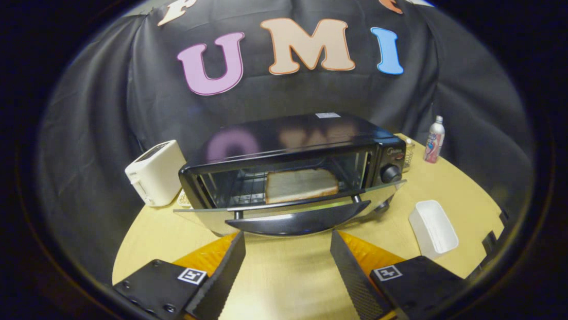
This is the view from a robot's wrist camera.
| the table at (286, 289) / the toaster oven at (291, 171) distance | 9 inches |
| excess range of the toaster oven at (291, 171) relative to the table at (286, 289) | 5 inches |
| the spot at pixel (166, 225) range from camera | 13 inches |
